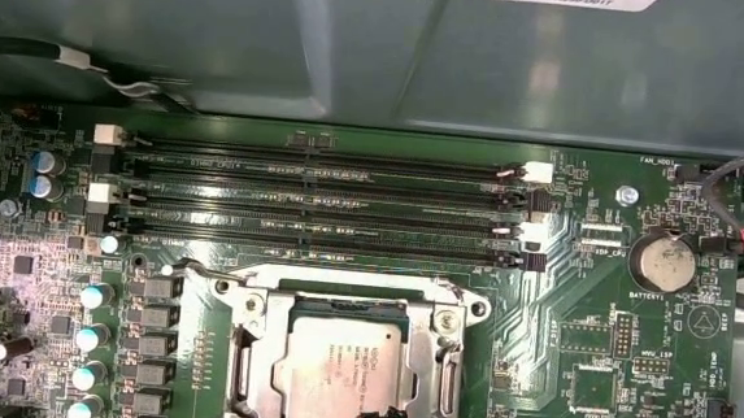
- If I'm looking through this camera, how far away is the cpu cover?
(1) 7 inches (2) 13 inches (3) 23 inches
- 1
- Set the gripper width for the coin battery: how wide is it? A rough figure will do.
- 1 inch.
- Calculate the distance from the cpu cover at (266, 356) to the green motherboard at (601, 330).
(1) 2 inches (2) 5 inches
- 2
